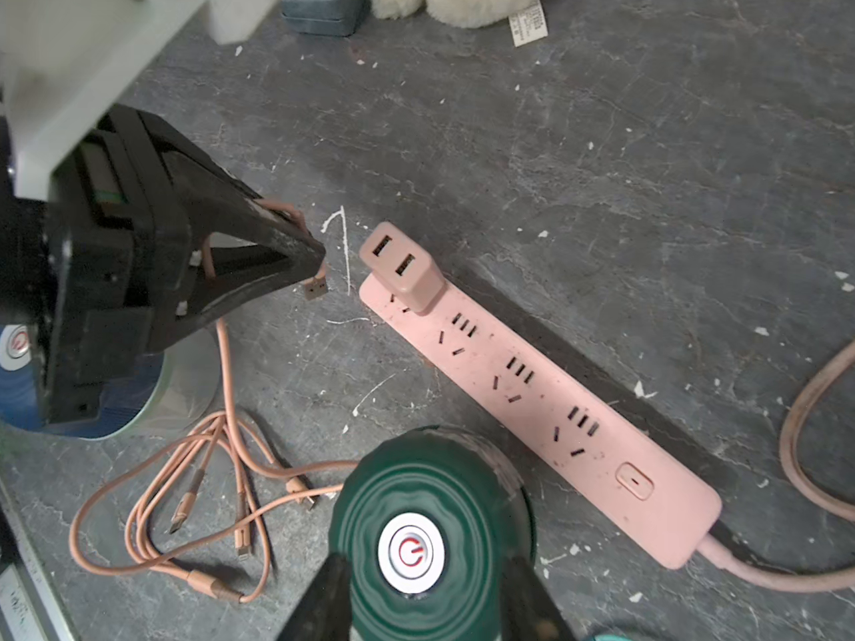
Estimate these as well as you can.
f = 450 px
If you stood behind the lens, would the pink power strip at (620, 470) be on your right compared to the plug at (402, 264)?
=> yes
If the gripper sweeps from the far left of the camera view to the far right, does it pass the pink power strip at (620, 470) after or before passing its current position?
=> after
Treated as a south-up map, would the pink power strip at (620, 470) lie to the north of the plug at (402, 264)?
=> yes
